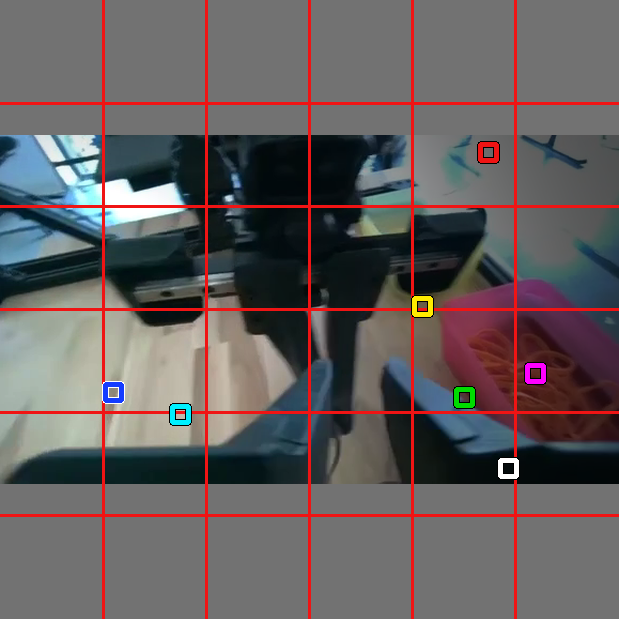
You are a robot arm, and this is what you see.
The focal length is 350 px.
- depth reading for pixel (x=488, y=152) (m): 2.892
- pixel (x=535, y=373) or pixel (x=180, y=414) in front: pixel (x=535, y=373)
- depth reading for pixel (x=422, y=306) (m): 0.452
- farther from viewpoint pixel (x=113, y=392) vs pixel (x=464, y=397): pixel (x=113, y=392)
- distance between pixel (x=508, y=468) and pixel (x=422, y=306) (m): 0.429
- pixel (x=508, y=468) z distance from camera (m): 0.042
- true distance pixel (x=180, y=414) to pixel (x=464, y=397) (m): 0.304
